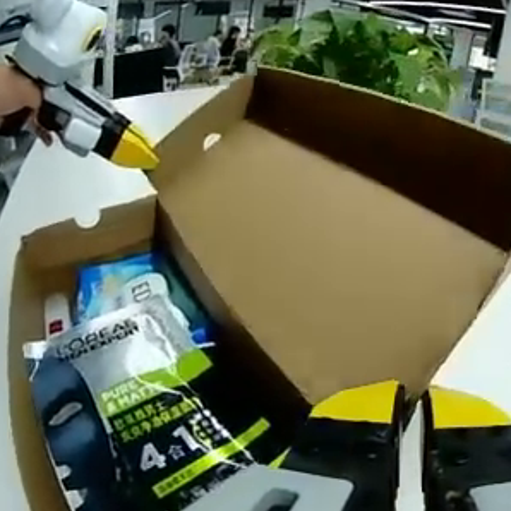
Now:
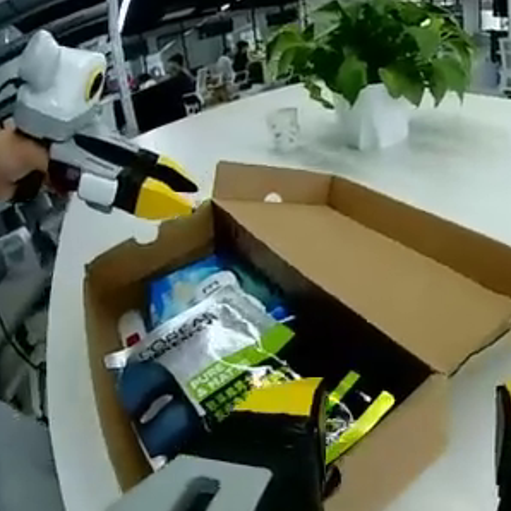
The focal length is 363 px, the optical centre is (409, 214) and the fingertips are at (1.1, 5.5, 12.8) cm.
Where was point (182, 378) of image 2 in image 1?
[94, 387]
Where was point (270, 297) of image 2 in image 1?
[195, 314]
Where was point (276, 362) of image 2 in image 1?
[189, 391]
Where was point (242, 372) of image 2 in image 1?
[154, 396]
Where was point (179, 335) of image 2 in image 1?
[98, 338]
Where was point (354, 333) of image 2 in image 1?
[264, 378]
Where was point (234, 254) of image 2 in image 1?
[169, 257]
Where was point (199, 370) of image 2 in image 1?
[112, 383]
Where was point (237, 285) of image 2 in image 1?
[166, 294]
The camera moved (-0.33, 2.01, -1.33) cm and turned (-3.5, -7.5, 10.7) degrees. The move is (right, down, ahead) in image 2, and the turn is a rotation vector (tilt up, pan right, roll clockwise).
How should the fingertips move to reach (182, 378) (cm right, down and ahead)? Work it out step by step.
Same point in image 1: (94, 387)
Lens distortion: too large to triangulate
Depth ≈ 16.2 cm
Right of the camera ≈ -13.0 cm
Down from the camera ≈ 9.3 cm
From the fingertips = (right, down, depth) - fingertips = (-13.0, 9.3, 16.2) - (1.1, 5.5, 12.8) = (-14.1, 3.8, 3.4) cm
Would the fingertips close on that exact spot? no
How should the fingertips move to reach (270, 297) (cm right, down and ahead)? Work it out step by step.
Same point in image 1: (195, 314)
Lens distortion: too large to triangulate
Depth ≈ 26.4 cm
Right of the camera ≈ -10.9 cm
Down from the camera ≈ 6.5 cm
From the fingertips = (right, down, depth) - fingertips = (-10.9, 6.5, 26.4) - (1.1, 5.5, 12.8) = (-12.0, 1.0, 13.6) cm
Would the fingertips close on that exact spot? no
